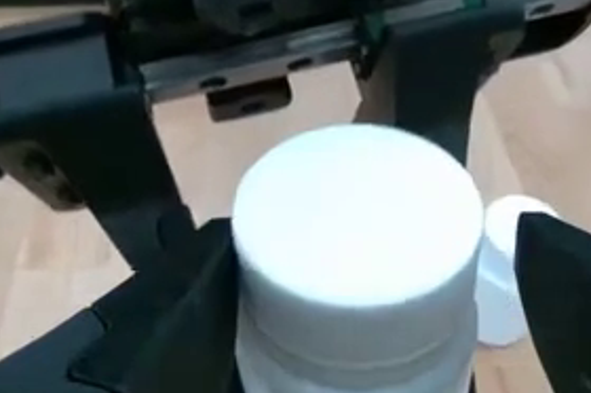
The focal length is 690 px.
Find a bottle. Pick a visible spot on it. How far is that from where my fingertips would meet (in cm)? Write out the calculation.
Where the fingertips would meet: pixel (373, 237), depth ≈ 11.0 cm
Bottle: pixel (357, 201), depth ≈ 9.8 cm
Forward = object depth - fingertip depth = 9.8 - 11.0 = -1.2 cm
Right of the fingertips ≈ -0.3 cm
Down from the fingertips ≈ -0.7 cm
Total distance = sqrt(forward^2 + right^2 + down^2) = sqrt((-1.2)^2 + (-0.3)^2 + (-0.7)^2) = 1.4 cm
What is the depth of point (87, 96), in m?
0.121
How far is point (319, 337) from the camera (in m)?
0.089
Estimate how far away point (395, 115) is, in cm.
13.7
